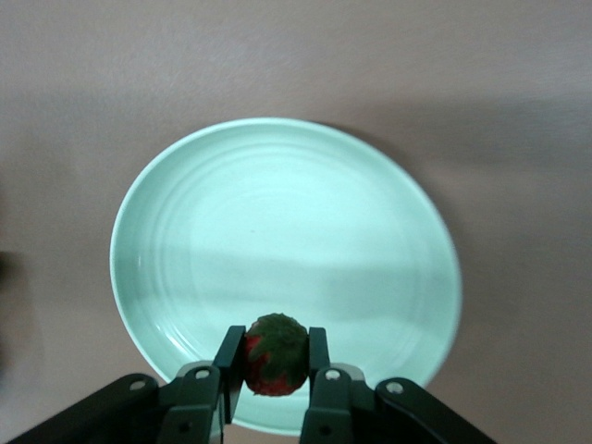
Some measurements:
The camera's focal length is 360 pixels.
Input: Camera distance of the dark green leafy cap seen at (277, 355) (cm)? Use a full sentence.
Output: Relative to the camera, the dark green leafy cap seen at (277, 355) sits at a depth of 13.9 cm.
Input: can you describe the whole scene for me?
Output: a round, pale mint plate sits on a plain greyish-brown surface, with soft shadows around it. at the bottom, two black gripper fingers are pinching a strawberry with a green leafy top near the plate's lower edge. there's also a dark blurry patch at the left edge of the view.
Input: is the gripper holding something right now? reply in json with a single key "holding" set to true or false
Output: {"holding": true}
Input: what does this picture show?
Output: a black two-fingered gripper is holding a red and green strawberry over a mint green plate.
